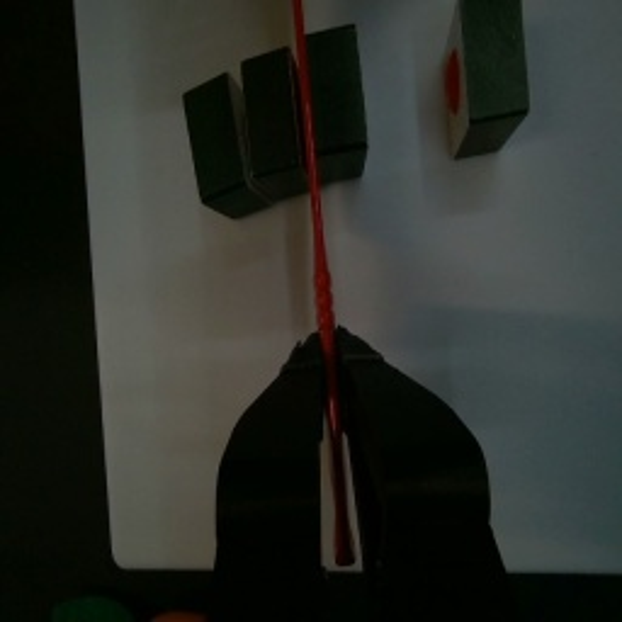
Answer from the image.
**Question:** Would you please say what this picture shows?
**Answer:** A black gripper holds a thin red stick over a white surface with several dark green-backed blocks on it, in dim light.

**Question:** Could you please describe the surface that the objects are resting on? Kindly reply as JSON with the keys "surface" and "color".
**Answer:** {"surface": "flat board or tabletop", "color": "white"}

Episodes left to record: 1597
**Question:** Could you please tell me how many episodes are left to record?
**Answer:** 1597 episodes

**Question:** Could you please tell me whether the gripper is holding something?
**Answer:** Yes, the gripper is holding something between its jaws.

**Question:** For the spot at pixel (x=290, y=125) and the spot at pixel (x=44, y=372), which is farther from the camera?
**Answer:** The spot at pixel (x=44, y=372).

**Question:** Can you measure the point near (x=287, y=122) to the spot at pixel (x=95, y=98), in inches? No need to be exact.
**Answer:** Approximately 5 inches.

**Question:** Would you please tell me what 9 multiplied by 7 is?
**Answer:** It is 63.

